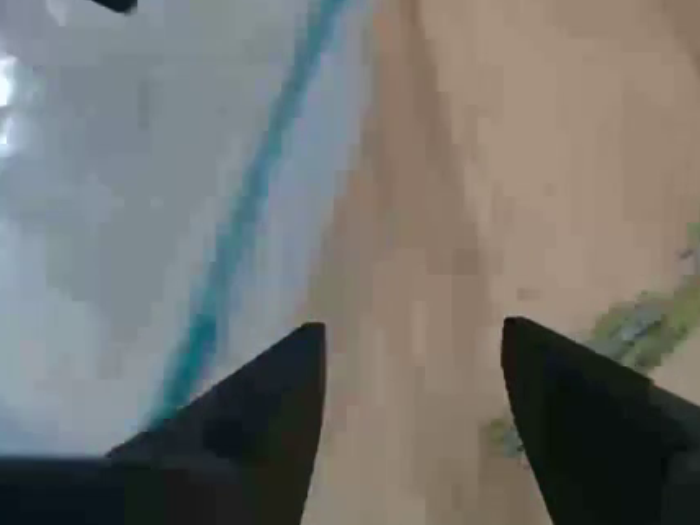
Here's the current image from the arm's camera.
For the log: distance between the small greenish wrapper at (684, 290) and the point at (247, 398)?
Approx. 15.0 centimetres
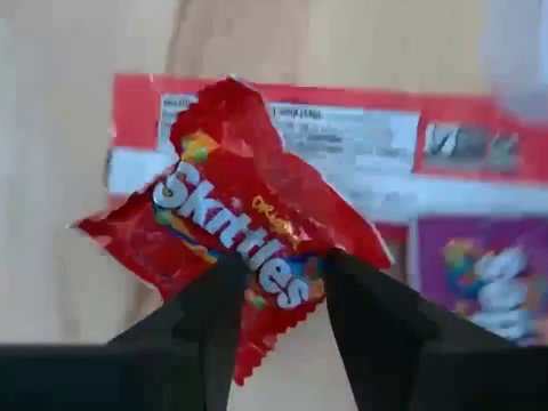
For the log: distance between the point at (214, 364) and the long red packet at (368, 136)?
Approx. 8.4 centimetres
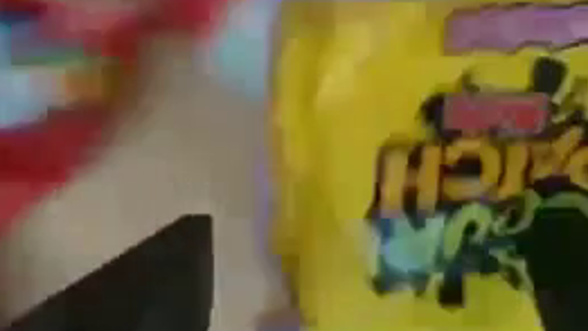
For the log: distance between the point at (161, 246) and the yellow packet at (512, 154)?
Approx. 4.8 centimetres
